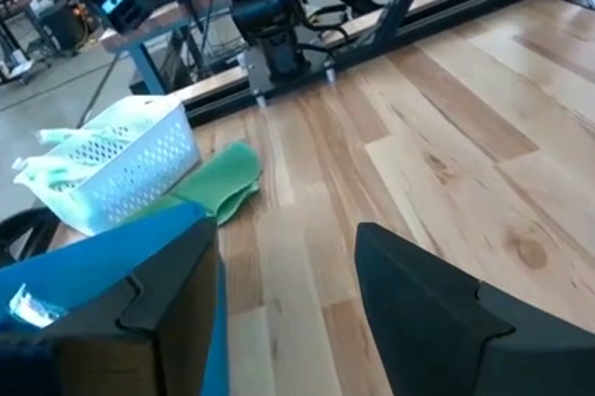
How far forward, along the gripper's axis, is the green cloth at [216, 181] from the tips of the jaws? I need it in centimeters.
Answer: about 39.8cm
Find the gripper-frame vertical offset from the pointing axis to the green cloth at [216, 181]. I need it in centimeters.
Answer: down by 13.7cm
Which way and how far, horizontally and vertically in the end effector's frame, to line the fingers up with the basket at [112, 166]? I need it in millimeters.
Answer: left by 161mm and down by 112mm
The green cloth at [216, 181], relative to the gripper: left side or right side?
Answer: left
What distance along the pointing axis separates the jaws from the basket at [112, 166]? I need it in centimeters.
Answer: about 37.7cm
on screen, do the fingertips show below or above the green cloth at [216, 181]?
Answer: below
